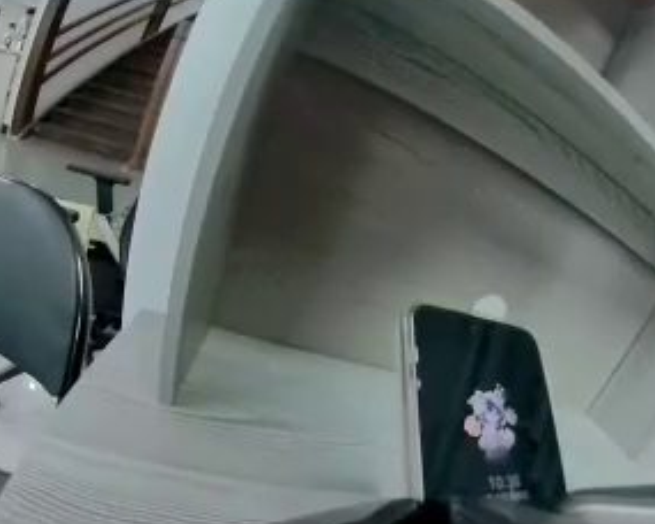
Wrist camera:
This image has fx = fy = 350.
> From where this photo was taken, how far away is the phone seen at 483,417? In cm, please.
11.4
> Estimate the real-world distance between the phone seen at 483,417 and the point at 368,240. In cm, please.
25.7
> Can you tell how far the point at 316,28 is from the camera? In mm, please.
287
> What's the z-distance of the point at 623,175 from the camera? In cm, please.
28.5
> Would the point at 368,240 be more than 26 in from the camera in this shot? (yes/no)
no
